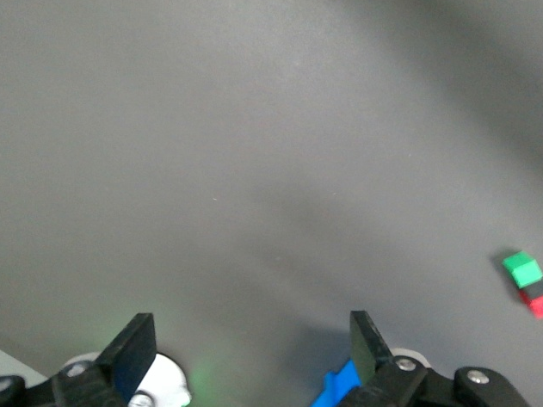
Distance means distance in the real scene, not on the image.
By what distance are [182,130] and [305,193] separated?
9.30 inches

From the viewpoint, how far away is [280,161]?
568 millimetres

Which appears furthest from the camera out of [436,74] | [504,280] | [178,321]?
[178,321]

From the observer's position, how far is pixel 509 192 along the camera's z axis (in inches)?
21.05

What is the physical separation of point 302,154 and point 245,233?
177 millimetres

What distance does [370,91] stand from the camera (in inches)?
20.45

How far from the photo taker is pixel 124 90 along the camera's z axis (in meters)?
0.568

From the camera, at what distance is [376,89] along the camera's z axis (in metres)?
0.518

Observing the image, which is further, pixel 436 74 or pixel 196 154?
pixel 196 154

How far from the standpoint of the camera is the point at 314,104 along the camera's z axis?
1.758 ft

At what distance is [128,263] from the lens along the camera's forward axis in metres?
0.663

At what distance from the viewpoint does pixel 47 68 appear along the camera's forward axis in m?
0.574

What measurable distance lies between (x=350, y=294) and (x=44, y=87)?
2.174 feet

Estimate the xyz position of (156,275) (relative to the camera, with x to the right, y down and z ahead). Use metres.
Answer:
(-0.230, 0.144, 0.663)

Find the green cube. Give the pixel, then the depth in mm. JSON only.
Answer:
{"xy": [522, 269], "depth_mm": 549}

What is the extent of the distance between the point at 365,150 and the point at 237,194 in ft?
0.755

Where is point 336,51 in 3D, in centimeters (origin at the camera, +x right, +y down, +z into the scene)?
(9.9, -23.3, 51.0)

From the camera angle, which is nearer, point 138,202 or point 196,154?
point 196,154
